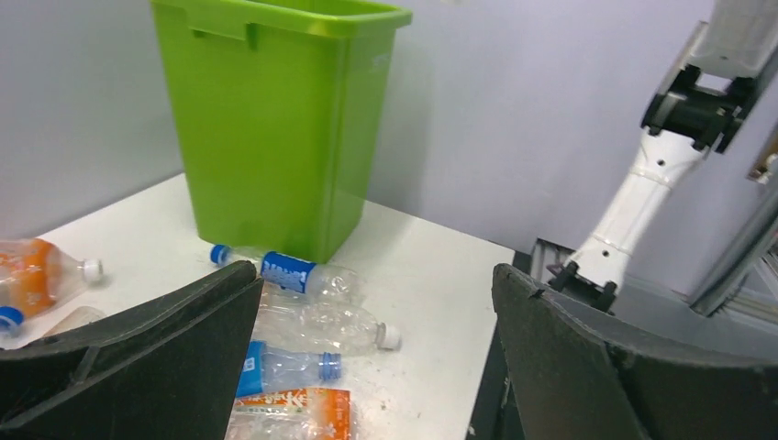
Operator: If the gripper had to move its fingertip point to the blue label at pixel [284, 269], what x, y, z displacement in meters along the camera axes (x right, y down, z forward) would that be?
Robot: -0.138, 0.046, 0.408
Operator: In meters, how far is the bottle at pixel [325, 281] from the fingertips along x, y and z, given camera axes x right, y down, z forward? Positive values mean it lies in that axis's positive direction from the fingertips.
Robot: -0.080, 0.062, 0.401
